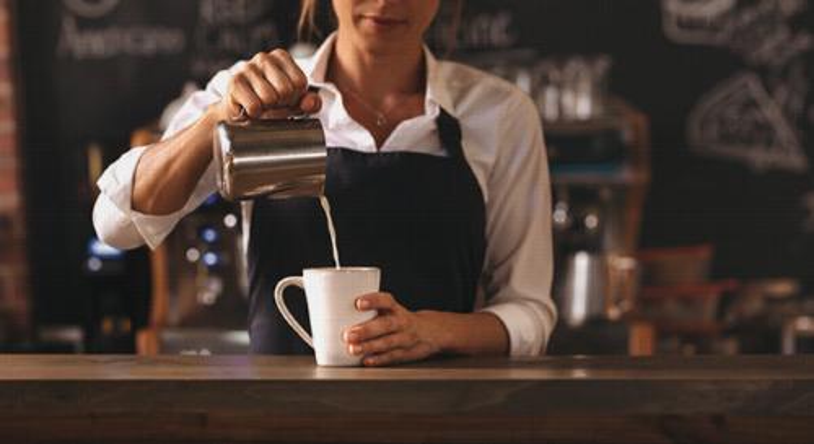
how wide the shirt cuff at <124, 194> is? Tell me briefly. About 0.10 m, judging by the image.
How wide should I open the fingers to get around the white ceramic mug at <331, 309>? Tell me briefly. Somewhere near 0.10 m.
width of the stainless steel milk pitcher at <271, 158>? Tell me briefly. Maybe 0.08 m.
teleop here, will the white button-up shirt at <484, 150> fit between the pads at 0.69 m open? Return a boolean. True
Is the stainless steel milk pitcher at <271, 158> nearer the camera than the rolled-up sleeve at <521, 233>, or is it the reverse? Tell me briefly. The stainless steel milk pitcher sits closer.
I'd like to know the distance between the rolled-up sleeve at <521, 233> and the necklace at <373, 109>. Tell me briefly. Roughly 0.23 m in a straight line.
Depth-wise, which is further back, the white button-up shirt at <484, 150> or the white ceramic mug at <331, 309>? Tell me briefly. The white button-up shirt is farther.
